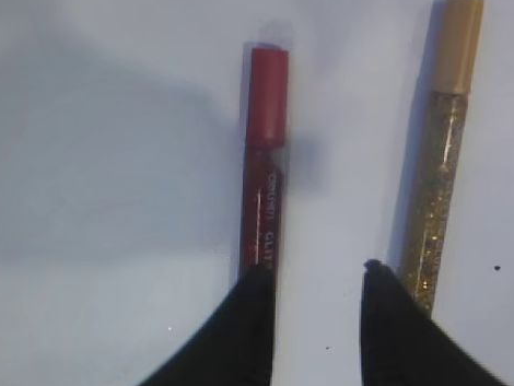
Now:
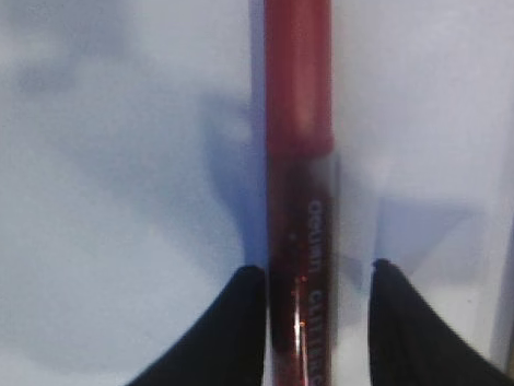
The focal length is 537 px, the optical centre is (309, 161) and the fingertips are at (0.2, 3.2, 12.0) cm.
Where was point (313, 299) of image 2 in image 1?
[268, 237]
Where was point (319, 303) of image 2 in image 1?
[271, 240]
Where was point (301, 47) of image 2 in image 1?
[270, 85]
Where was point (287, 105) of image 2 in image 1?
[260, 120]
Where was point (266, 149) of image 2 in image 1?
[246, 142]
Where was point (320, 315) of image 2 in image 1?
[272, 248]
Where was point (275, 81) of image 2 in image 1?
[254, 104]
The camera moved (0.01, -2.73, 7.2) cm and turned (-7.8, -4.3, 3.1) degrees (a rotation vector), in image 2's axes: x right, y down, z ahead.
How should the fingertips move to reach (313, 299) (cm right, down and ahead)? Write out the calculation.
In image 1: (268, 237)
Lens distortion: small
Corrected for the turn = (268, 237) rotated by (7.8, 4.3, -3.1) degrees = (311, 164)
Shift in y = 164 - 299 = -135 px
Pixels from centre = 164 - 161 = 3 px
Depth = (focal length * move down - pixels from centre * move ahead) / shift = (537 * (-2.73) - 3 * 7.2) / (-135) = (-1466.01 - 21.6) / (-135) = -1487.61 / (-135) = 11.0 cm
Right of the camera = (x - centre x) * depth / focal length = (313 - 309) * 11.0 / 537 = 0.1 cm
Down from the camera = (y - centre y) * depth / focal length = (299 - 161) * 11.0 / 537 = 2.8 cm
Offset = (right, down, depth) - fingertips = (0.1, 2.8, 11.0) - (0.2, 3.2, 12.0) = (-0.1, -0.4, -1.0) cm
Would closing now pinch that exact spot? yes
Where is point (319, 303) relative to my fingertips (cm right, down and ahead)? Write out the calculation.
In image 1: (271, 240)
Lens distortion: small
Corrected for the turn = (271, 240) rotated by (7.8, 4.3, -3.1) degrees = (314, 167)
Shift in y = 167 - 303 = -136 px
Pixels from centre = 167 - 161 = 6 px
Depth = (focal length * move down - pixels from centre * move ahead) / shift = (537 * (-2.73) - 6 * 7.2) / (-136) = (-1466.01 - 43.2) / (-136) = -1509.21 / (-136) = 11.1 cm
Right of the camera = (x - centre x) * depth / focal length = (319 - 309) * 11.1 / 537 = 0.2 cm
Down from the camera = (y - centre y) * depth / focal length = (303 - 161) * 11.1 / 537 = 2.9 cm
Offset = (right, down, depth) - fingertips = (0.2, 2.9, 11.1) - (0.2, 3.2, 12.0) = (0.0, -0.3, -0.9) cm
Would closing now pinch that exact spot? yes
